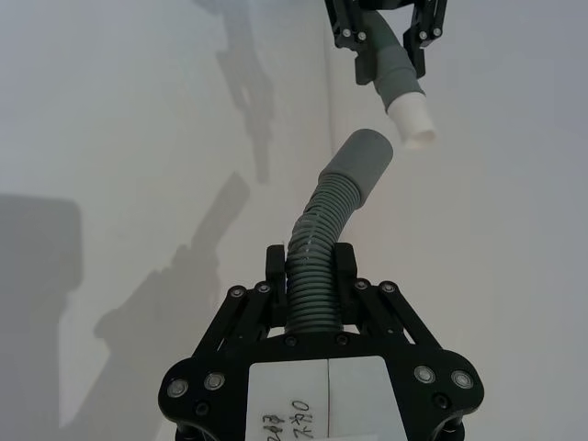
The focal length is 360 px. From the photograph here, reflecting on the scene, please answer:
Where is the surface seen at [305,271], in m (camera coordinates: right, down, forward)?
(0.004, 0.022, 0.153)

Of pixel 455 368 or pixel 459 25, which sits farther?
pixel 459 25

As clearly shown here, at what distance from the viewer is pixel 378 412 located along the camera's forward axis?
0.09m

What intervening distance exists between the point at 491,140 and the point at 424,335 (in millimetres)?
389

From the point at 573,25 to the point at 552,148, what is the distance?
14.7 centimetres

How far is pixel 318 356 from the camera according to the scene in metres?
0.11

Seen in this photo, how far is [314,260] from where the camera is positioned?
15.5 centimetres

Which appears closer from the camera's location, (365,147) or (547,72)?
(365,147)

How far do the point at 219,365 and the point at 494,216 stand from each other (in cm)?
42.4

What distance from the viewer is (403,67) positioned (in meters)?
0.19

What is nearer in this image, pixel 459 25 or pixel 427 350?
pixel 427 350

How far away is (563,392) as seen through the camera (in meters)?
0.38

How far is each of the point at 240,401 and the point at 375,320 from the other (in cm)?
5.6

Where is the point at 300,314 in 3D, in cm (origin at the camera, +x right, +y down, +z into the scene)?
(0.2, 3.8, 14.4)

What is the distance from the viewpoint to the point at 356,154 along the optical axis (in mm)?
177

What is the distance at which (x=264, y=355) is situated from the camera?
0.11m

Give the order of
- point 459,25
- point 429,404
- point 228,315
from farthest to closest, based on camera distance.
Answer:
point 459,25 > point 228,315 > point 429,404

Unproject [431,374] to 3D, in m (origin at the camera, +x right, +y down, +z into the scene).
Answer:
(0.039, 0.044, 0.102)

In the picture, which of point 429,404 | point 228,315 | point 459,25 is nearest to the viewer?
point 429,404

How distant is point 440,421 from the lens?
0.09 meters

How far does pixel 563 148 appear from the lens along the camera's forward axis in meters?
0.42

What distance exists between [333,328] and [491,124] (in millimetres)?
397
